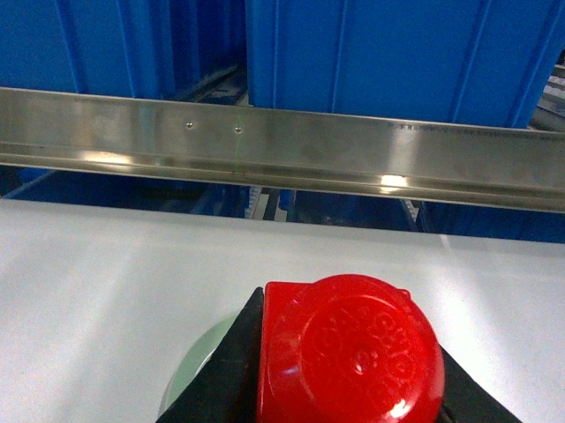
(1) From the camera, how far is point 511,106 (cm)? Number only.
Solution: 38.3
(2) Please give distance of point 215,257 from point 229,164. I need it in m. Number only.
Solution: 0.122
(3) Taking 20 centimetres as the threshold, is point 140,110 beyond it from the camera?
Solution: yes
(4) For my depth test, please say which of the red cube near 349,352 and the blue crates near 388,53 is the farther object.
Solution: blue crates
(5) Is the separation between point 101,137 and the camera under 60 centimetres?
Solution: yes
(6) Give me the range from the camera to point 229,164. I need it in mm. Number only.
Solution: 432
